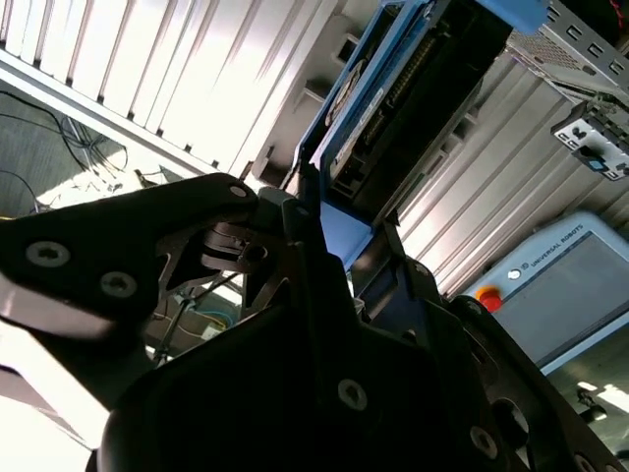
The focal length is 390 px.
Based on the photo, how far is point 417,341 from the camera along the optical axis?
96 millimetres

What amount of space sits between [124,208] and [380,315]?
0.079 m

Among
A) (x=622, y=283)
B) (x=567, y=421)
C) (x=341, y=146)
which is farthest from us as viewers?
(x=622, y=283)

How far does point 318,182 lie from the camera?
5.64 inches

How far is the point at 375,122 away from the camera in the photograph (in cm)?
13.4

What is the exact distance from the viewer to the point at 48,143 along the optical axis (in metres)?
1.378

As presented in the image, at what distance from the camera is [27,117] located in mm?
1335

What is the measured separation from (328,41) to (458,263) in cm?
35.7

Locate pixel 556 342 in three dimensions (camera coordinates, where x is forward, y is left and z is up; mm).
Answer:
(609, -386, -171)

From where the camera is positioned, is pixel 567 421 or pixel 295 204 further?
pixel 295 204

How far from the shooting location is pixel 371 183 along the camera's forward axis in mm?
142

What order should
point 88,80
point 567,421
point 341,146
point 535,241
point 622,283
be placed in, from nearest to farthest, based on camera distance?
point 567,421 → point 341,146 → point 88,80 → point 535,241 → point 622,283

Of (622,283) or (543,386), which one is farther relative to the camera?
(622,283)

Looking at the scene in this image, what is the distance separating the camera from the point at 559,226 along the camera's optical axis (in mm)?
505

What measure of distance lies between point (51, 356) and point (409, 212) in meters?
0.513

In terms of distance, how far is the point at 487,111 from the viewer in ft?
1.539

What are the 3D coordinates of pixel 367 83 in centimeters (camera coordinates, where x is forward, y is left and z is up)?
(14.4, -2.0, 5.6)

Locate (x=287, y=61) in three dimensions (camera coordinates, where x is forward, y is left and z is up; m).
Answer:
(0.450, 0.030, 0.201)

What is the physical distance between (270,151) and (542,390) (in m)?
0.435

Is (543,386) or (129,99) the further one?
(129,99)

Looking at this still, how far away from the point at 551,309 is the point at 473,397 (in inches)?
23.47

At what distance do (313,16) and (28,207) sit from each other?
1565 millimetres

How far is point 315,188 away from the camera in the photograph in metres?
0.136
